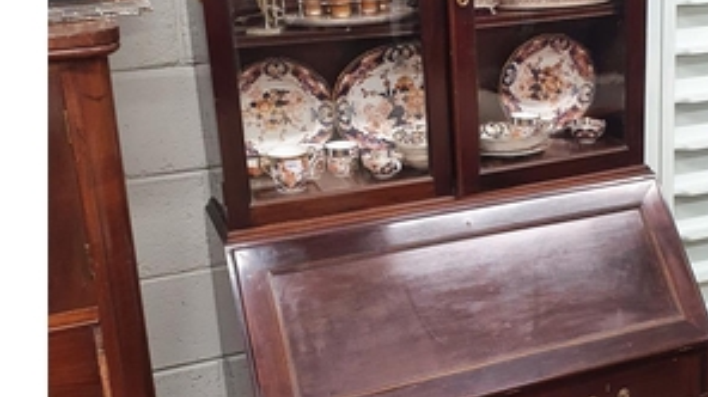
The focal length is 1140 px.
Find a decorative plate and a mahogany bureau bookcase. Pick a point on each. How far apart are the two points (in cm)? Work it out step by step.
Decorative plate: at (381, 94), depth ≈ 248.1 cm
Mahogany bureau bookcase: at (438, 144), depth ≈ 235.6 cm
Difference in the image plane ≈ 16.6 cm
Depth difference = 248.1 - 235.6 = 12.5 cm
Straight-line distance = sqrt(difference in the image plane^2 + depth difference^2) = sqrt(16.6^2 + 12.5^2) = 20.8 cm
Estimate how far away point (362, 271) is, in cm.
225.1
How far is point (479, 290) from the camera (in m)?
2.293
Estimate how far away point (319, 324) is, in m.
2.178
